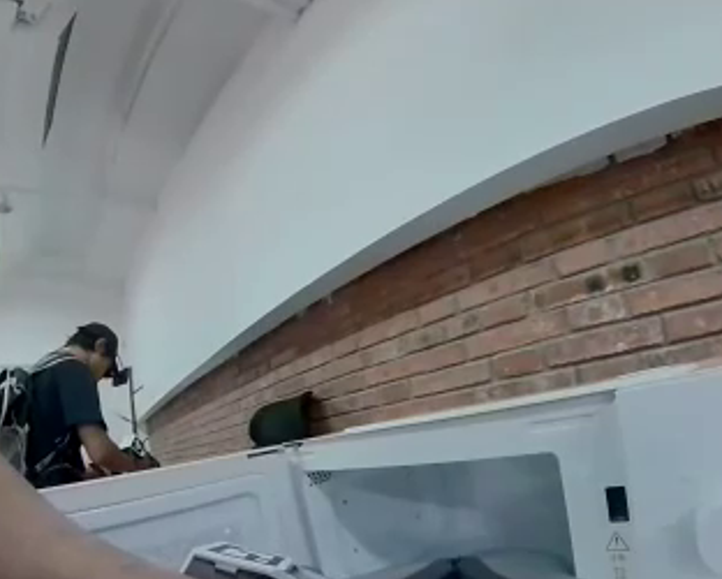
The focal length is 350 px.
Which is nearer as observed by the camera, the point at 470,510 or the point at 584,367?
the point at 470,510

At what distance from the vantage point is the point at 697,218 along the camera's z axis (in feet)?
1.521

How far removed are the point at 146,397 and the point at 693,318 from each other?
3.481m

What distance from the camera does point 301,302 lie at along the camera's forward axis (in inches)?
46.44

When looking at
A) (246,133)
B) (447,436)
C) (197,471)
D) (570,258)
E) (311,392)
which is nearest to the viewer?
(447,436)

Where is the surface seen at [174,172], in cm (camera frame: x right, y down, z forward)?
(-142.2, -92.0, 273.5)

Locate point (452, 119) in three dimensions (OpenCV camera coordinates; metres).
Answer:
(0.183, -0.384, 0.765)

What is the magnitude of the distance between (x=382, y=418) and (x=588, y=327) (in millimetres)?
609

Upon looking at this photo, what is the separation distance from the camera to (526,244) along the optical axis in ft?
2.337

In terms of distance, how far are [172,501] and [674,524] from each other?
38.2 centimetres

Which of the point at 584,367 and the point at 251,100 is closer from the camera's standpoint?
the point at 584,367

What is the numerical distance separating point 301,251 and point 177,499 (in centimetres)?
88.4

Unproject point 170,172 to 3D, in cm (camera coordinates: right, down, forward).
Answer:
(-153.5, -97.1, 287.4)

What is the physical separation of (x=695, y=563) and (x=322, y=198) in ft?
3.615

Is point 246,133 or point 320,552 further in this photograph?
point 246,133

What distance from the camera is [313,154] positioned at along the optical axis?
116.5cm

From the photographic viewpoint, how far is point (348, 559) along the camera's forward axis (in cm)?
34.1

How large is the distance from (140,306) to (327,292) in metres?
2.832

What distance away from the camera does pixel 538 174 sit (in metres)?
0.649

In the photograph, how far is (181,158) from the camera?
8.616 ft

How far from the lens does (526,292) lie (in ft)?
2.268

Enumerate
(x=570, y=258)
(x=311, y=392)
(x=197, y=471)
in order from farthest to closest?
(x=311, y=392) > (x=570, y=258) > (x=197, y=471)

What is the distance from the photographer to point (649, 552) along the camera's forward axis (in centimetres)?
10.1
